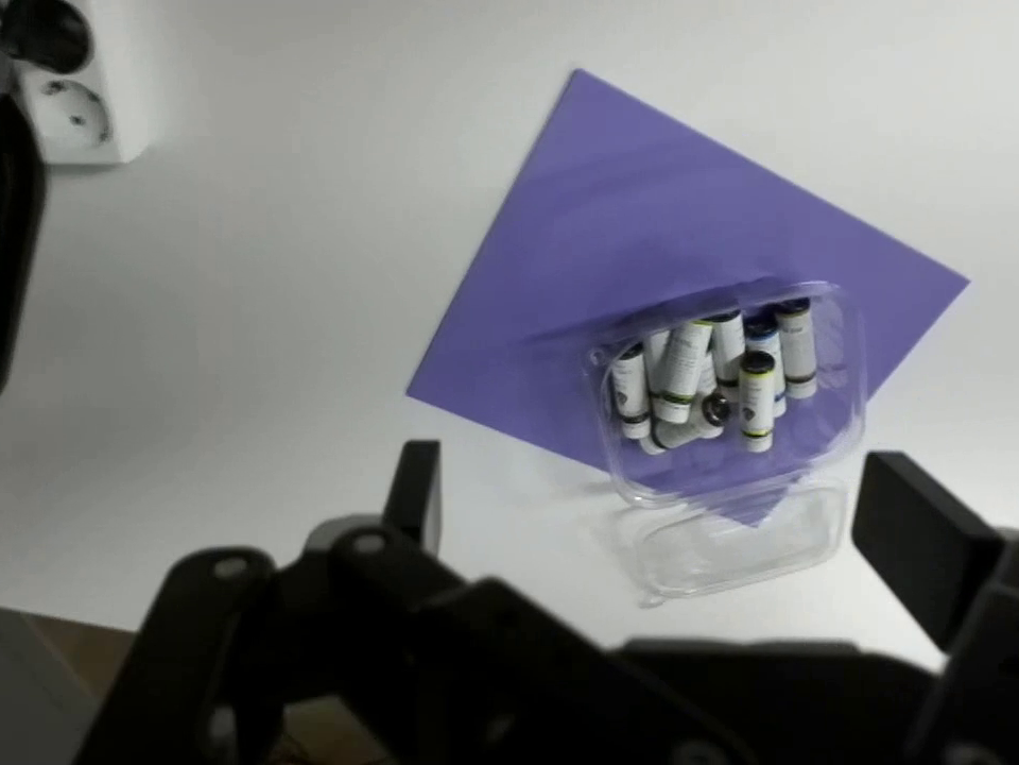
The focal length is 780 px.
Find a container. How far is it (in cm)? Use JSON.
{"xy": [728, 519], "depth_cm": 66.3}
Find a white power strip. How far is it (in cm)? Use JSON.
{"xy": [86, 109], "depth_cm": 43.8}
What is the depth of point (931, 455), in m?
0.64
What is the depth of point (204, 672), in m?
0.09
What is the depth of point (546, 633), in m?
0.09
